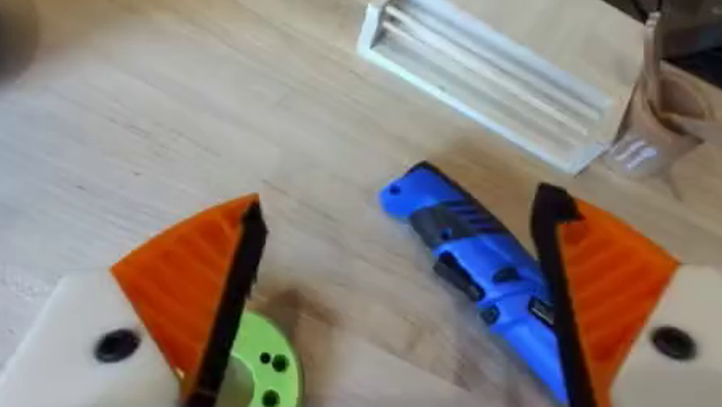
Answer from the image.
- foreground pick, pixel (269, 90) vs the blue pen-shaped electric screwdriver at (479, 273): the blue pen-shaped electric screwdriver at (479, 273)
- the white slatted wooden rack at (505, 53) vs pixel (248, 305) nearer: pixel (248, 305)
- pixel (687, 398) camera distance: 103 millimeters
- pixel (21, 159) z-depth: 370 millimeters
- viewer distance to pixel (216, 34): 432 millimeters
- est. distance the white slatted wooden rack at (505, 53) to the blue pen-shaped electric screwdriver at (479, 273): 166 millimeters
- pixel (714, 28) range from camera: 1775 millimeters
